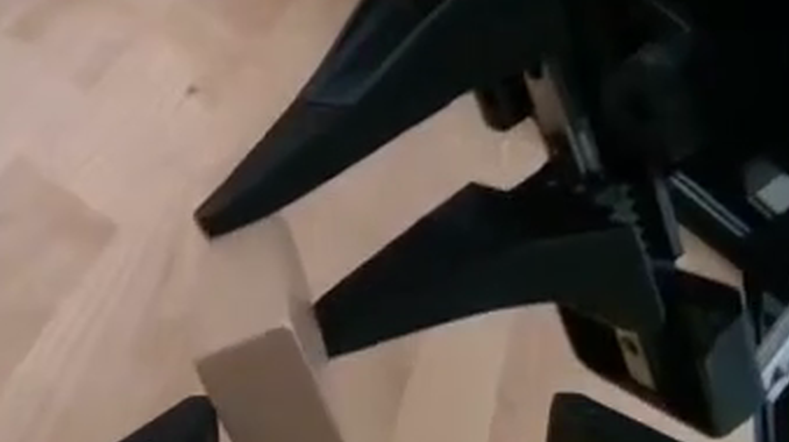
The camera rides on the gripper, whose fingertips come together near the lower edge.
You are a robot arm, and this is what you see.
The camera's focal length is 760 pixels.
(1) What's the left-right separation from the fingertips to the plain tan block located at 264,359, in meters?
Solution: It's 0.017 m left.
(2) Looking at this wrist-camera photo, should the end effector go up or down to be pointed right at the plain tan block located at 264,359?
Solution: The answer is up.
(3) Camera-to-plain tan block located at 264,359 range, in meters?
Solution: The depth is 0.110 m.
